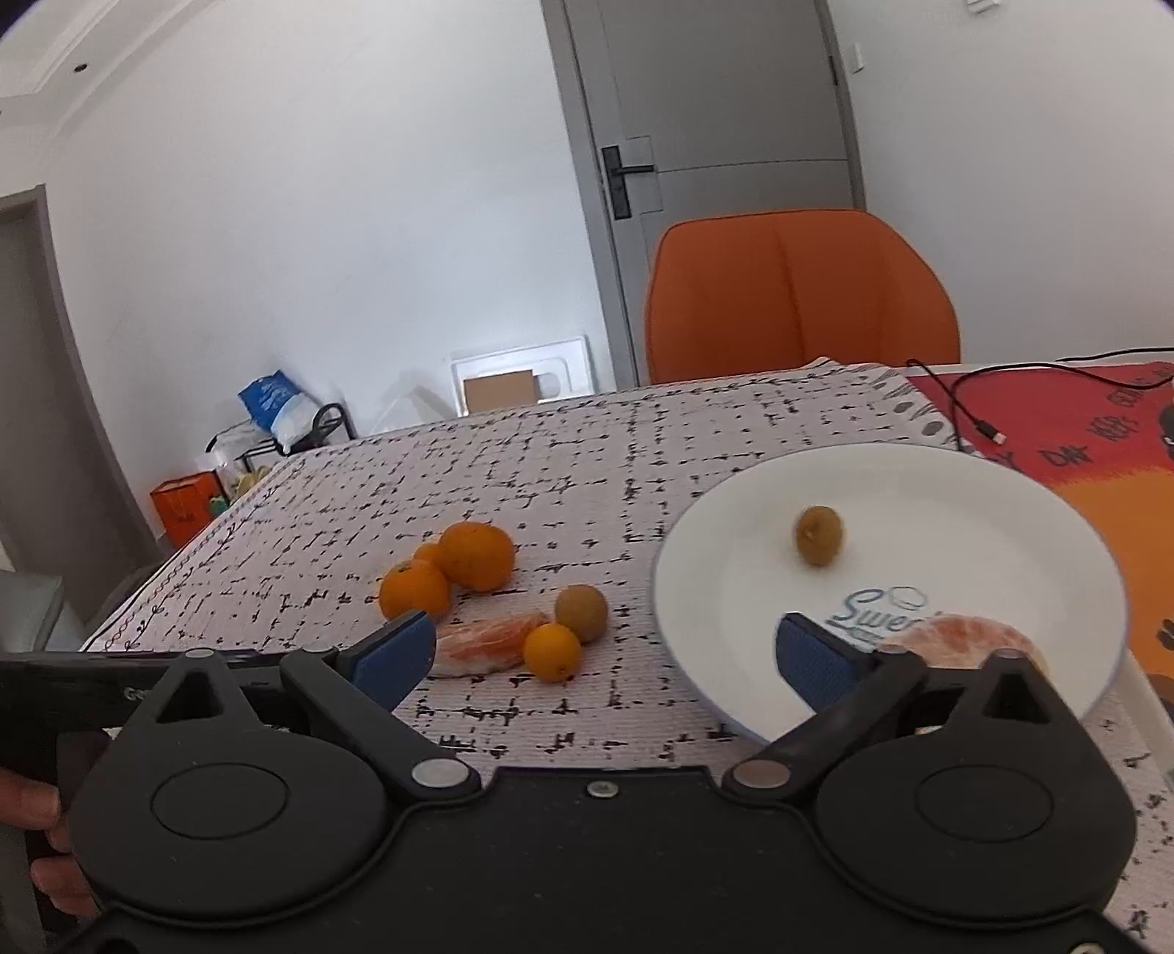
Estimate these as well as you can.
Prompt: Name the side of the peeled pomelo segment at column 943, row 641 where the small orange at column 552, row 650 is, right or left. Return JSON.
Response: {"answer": "left"}

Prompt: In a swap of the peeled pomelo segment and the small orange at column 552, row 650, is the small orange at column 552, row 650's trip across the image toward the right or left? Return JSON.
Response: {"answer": "right"}

